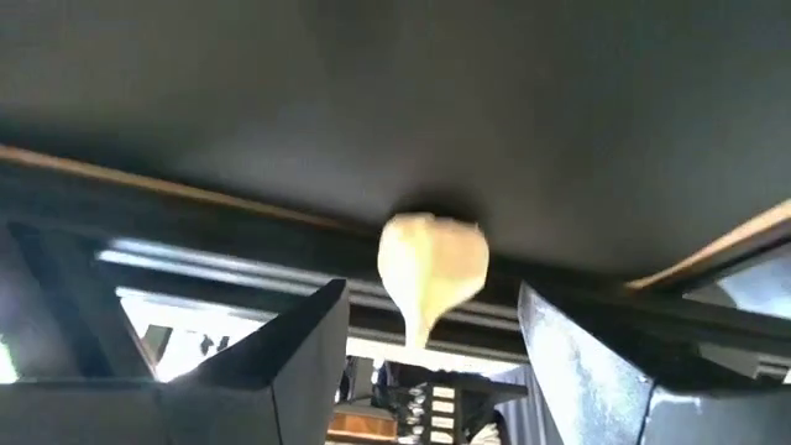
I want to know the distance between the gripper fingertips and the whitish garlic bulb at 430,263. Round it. 1 centimetre
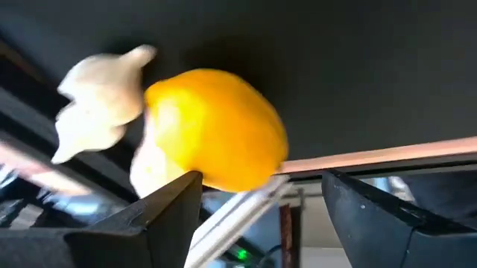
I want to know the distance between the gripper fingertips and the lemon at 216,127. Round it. 3 centimetres
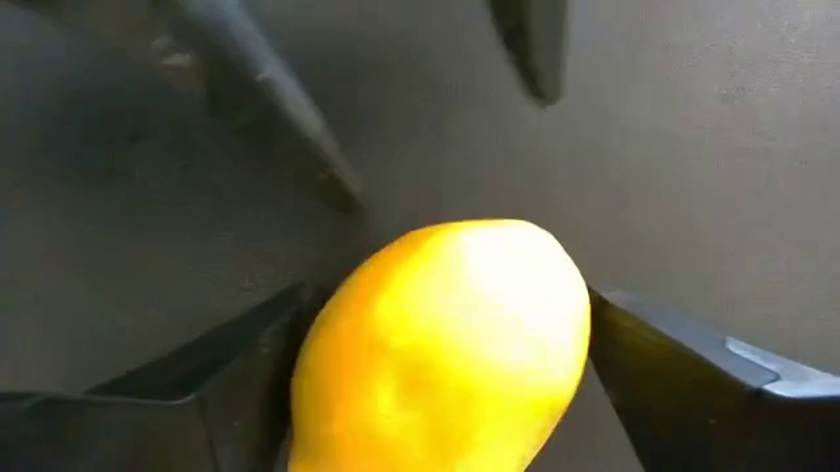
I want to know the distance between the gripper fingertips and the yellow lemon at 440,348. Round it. 4 centimetres
